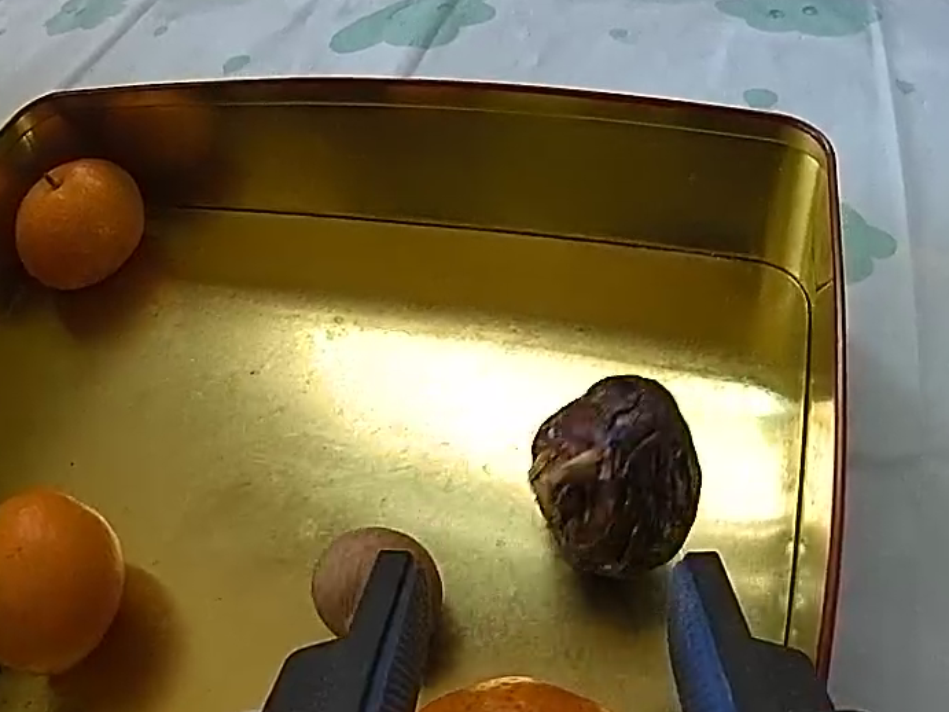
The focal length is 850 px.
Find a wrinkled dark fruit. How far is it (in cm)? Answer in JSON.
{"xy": [615, 472], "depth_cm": 14.9}
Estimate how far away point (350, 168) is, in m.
0.224
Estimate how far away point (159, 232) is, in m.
0.247
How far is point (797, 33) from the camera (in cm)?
29.3
